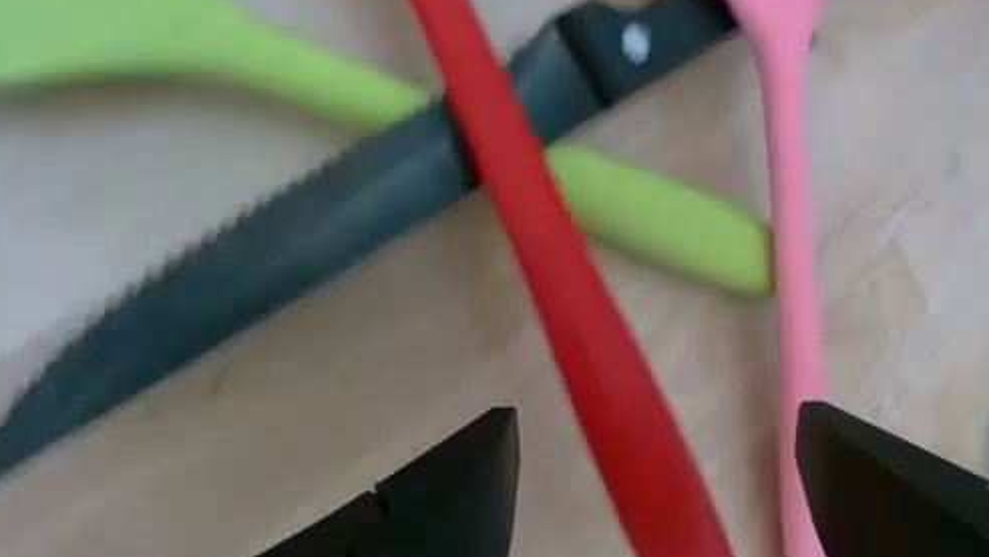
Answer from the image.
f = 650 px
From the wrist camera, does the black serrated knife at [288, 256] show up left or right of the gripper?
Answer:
left
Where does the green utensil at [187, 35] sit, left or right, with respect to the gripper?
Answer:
left
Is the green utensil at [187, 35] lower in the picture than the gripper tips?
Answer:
no
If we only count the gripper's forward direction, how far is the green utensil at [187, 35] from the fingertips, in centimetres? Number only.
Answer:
1.0
